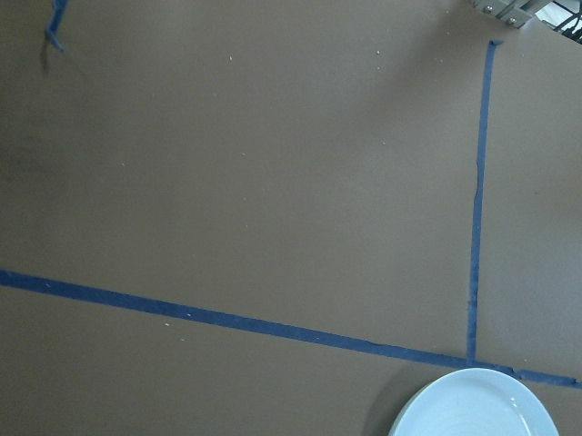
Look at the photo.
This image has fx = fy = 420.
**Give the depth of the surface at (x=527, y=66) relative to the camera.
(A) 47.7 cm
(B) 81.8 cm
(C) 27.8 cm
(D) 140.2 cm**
(A)

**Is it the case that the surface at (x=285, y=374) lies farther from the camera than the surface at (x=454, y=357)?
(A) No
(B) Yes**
(A)

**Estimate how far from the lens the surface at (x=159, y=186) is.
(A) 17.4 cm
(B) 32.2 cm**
(B)

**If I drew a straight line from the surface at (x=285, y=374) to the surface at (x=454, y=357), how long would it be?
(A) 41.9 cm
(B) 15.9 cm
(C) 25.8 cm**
(B)

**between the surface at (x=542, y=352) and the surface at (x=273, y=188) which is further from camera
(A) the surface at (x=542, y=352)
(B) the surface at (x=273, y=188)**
(A)

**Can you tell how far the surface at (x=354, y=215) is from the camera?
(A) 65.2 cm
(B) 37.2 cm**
(B)

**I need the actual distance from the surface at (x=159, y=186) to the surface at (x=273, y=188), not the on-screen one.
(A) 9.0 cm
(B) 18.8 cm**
(A)

